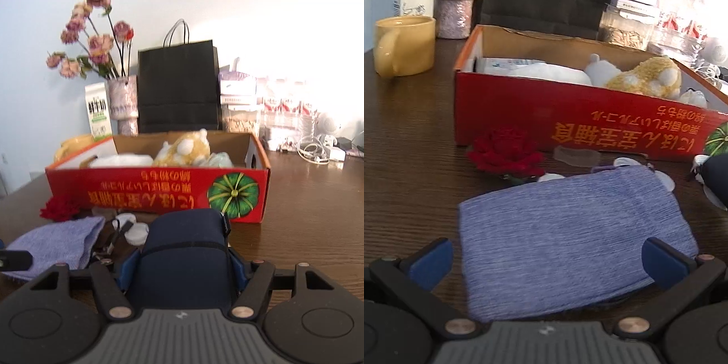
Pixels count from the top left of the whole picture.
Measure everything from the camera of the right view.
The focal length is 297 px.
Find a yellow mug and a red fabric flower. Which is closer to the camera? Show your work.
Yellow mug: pixel (405, 46), depth ≈ 34.7 cm
Red fabric flower: pixel (507, 152), depth ≈ 21.6 cm
Compare the depths: 21.6 < 34.7
Closer: red fabric flower
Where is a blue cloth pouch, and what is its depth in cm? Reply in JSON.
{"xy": [569, 232], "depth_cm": 17.3}
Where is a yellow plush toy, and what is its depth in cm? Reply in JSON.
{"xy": [649, 77], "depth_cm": 30.9}
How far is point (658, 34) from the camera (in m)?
0.654
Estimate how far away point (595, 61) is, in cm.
36.7
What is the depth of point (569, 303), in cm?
13.6
